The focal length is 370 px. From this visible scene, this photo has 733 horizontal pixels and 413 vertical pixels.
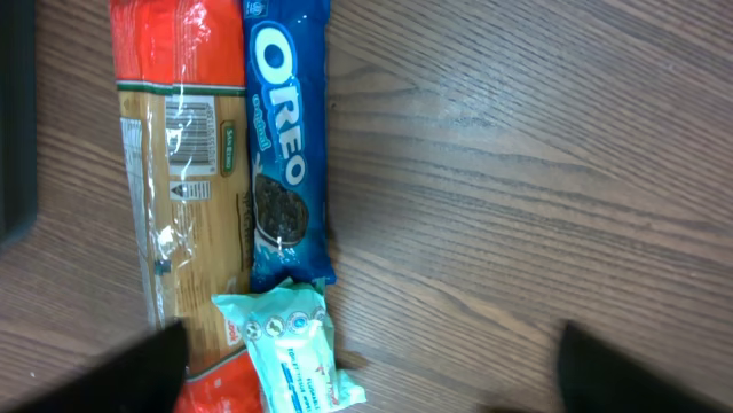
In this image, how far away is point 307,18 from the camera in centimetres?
20.3

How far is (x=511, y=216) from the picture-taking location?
0.867 feet

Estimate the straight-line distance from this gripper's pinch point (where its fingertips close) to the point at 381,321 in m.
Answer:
0.202

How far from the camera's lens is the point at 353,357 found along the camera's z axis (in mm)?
299

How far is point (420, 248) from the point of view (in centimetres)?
27.2

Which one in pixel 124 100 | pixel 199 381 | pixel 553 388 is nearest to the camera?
pixel 124 100

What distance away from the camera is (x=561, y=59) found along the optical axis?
0.235m

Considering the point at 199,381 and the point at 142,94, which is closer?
the point at 142,94

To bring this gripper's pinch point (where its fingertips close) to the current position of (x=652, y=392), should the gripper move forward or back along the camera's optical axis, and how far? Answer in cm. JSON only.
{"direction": "back", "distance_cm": 3.3}

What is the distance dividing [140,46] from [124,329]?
221 mm

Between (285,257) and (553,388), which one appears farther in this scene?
(553,388)

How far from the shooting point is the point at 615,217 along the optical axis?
263mm

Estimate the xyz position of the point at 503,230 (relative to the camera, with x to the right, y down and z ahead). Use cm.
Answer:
(9.7, 1.6, 26.7)

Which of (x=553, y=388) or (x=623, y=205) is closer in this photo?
(x=623, y=205)

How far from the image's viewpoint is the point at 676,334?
11.35 inches

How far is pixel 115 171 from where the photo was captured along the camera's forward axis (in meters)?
0.259

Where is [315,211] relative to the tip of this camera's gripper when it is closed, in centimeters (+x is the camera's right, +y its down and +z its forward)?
(-3.3, -3.1, 14.2)

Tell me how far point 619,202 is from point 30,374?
0.483m

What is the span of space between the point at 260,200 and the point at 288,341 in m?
0.093

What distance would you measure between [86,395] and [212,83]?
0.177 m

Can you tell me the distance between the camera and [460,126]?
9.77 inches

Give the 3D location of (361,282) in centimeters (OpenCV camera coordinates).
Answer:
(-0.5, 5.7, 28.1)

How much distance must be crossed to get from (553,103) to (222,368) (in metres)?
0.285

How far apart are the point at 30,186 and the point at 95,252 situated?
61mm

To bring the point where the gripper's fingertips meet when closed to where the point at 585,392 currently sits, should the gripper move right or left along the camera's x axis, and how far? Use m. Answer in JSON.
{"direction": "right", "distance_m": 0.049}

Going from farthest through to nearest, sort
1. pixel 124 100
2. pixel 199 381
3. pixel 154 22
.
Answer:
pixel 199 381
pixel 124 100
pixel 154 22

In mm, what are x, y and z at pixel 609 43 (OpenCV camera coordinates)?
(152, -104, 232)
